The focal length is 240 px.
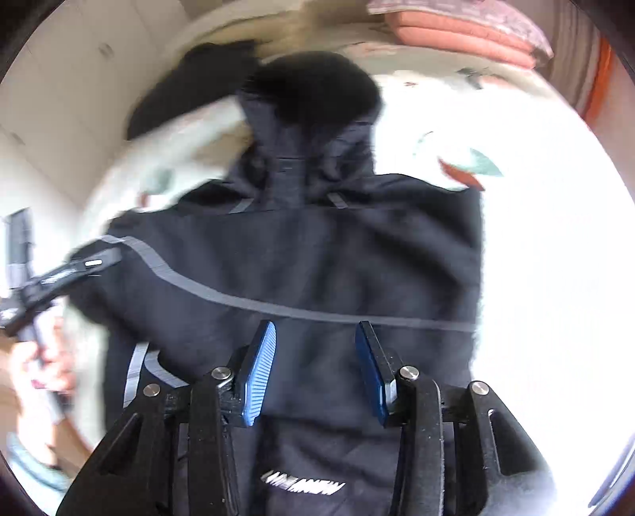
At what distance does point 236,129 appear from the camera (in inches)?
14.54

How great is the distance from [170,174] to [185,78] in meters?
0.467

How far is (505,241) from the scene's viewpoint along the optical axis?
0.664ft

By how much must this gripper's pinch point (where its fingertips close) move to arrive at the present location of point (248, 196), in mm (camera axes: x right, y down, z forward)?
(-74, -108, 119)

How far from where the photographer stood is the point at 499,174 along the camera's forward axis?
234mm

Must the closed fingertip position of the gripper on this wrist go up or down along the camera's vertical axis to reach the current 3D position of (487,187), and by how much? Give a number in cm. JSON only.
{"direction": "up", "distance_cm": 12.8}

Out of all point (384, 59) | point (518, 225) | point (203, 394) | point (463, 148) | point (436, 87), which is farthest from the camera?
point (384, 59)

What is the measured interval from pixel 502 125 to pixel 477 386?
432mm

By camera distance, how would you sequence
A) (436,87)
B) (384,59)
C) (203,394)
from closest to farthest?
(203,394)
(436,87)
(384,59)

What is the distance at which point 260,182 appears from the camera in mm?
251

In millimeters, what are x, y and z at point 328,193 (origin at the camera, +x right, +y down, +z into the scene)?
(12, -72, 246)

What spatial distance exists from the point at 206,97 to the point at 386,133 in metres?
0.526

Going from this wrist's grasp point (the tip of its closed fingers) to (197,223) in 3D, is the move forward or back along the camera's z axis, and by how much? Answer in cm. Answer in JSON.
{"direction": "forward", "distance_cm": 10.0}

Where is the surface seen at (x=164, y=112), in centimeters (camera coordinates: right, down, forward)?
(-47.6, -47.3, 54.6)

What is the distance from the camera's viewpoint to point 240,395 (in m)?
0.067

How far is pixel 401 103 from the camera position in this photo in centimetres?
32.1

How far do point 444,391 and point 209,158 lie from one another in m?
0.418

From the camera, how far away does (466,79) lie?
0.348m

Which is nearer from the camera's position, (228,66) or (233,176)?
(233,176)

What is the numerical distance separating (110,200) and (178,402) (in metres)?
0.576

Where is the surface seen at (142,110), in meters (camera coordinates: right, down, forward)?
(-0.603, -0.531, 0.556)

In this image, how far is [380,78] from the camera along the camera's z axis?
1.224 feet

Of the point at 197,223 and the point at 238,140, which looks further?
the point at 238,140

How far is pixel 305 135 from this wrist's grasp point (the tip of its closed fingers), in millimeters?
227

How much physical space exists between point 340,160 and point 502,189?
0.205m

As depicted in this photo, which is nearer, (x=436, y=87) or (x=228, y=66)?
(x=436, y=87)

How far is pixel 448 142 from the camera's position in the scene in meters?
0.269
